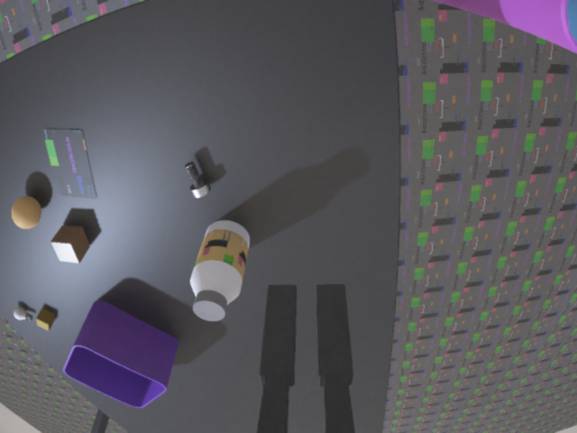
- What depth does the camera see the bottle at x=219, y=269 at, in centimeters? Leave out the unit.
= 33.0
- What's the depth of the point at x=27, y=165 in this frame, in centimeters? Leave out the unit.
= 35.3
- I want to know how far the bin at x=125, y=350 is from the bottle at x=219, y=269. [centimeters] Leave out the unit.
= 25.9
- Measure how far the ball at x=26, y=212 and the bolt at x=198, y=183 are from each other. [centimeters] Leave out the unit.
= 22.3
- Camera distance of the ball at x=26, y=212, in centimeters? Leave out the unit.
= 35.5
- Compare the depth of the block at x=70, y=244 and the point at x=402, y=124; which is closer to the camera?
= block at x=70, y=244
- depth from camera for the card at x=69, y=162
[centimeters] Leave out the unit.
= 34.8
